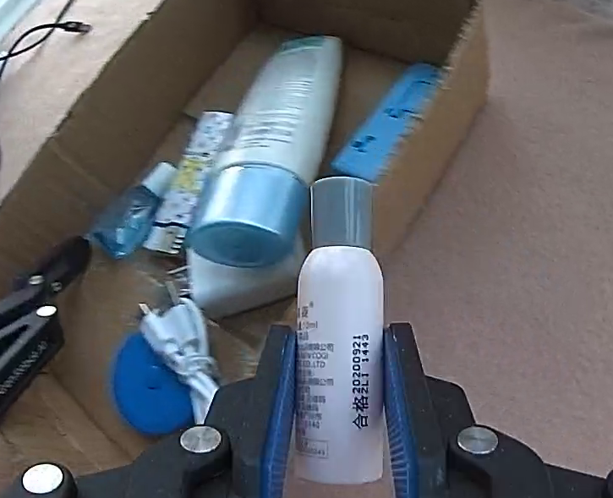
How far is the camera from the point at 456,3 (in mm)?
204

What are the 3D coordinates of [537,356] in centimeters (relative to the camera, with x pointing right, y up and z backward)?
(8.9, -4.4, -18.8)

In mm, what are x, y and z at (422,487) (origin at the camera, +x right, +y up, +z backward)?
(17, -36, -72)

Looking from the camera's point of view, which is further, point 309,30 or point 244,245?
point 309,30

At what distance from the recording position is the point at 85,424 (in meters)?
0.230

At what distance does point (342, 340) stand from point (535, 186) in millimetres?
148

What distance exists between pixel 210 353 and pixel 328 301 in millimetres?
127

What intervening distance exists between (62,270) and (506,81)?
24.5 centimetres

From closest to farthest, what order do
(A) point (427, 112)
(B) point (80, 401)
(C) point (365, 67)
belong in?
(A) point (427, 112), (B) point (80, 401), (C) point (365, 67)

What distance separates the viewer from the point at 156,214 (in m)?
0.265

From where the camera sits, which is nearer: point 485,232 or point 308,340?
point 308,340

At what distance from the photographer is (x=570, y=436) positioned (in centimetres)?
17.1

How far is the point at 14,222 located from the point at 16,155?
0.471ft

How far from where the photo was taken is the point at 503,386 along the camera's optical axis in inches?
7.38

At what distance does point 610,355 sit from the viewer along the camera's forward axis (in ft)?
0.579

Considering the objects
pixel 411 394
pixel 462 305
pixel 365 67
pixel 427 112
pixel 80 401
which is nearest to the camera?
pixel 411 394

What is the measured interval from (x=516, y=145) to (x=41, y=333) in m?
0.228

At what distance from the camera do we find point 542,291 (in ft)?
0.644

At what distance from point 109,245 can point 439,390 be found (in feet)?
0.698

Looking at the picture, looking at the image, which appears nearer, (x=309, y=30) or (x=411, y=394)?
(x=411, y=394)

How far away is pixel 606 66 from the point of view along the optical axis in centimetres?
22.3

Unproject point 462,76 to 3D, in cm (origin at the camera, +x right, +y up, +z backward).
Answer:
(6.2, 6.8, -19.1)

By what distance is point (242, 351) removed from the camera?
0.221 m
